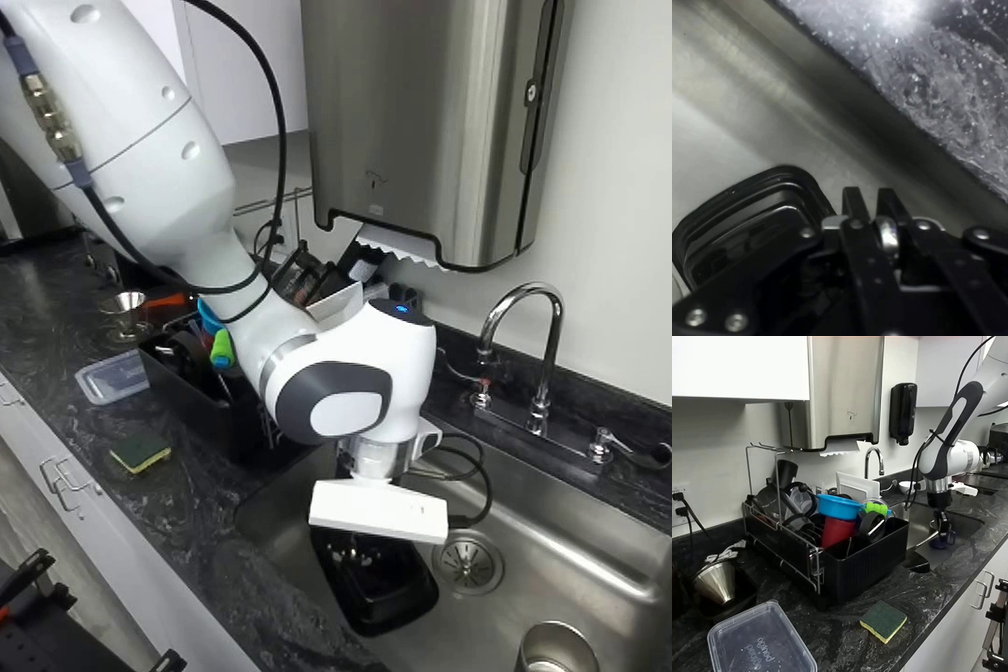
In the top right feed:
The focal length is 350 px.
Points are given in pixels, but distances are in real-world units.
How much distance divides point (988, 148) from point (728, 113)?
8.54 inches

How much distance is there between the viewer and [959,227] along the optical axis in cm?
35.6

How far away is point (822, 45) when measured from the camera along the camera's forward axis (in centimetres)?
17.0

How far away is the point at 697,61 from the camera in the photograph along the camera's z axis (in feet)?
0.968

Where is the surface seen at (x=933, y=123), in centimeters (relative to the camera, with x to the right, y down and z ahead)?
(4.9, -2.4, 19.0)

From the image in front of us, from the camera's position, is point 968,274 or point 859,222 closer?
point 968,274

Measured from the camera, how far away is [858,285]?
88mm

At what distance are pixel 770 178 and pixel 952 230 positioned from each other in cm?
19.1

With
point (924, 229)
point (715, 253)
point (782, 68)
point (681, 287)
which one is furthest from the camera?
point (681, 287)

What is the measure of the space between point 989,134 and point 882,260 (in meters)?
0.131

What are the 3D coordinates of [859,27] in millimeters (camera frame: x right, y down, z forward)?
(10, -69, 172)

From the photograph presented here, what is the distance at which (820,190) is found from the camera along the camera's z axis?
33.4 cm

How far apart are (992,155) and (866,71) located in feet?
0.289

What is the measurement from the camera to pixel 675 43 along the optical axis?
0.945ft

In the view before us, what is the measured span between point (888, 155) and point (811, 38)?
188 mm

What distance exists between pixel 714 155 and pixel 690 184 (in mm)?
35

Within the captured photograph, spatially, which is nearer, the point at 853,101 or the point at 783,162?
the point at 853,101

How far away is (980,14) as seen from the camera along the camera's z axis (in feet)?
0.616

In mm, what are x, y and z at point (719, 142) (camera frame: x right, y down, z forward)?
(-112, -24, 313)

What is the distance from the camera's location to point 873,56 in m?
0.176

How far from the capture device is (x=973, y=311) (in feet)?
0.266

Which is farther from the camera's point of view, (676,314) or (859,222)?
(859,222)

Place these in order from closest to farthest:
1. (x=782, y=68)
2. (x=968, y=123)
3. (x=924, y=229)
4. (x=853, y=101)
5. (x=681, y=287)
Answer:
(x=924, y=229) < (x=968, y=123) < (x=853, y=101) < (x=782, y=68) < (x=681, y=287)
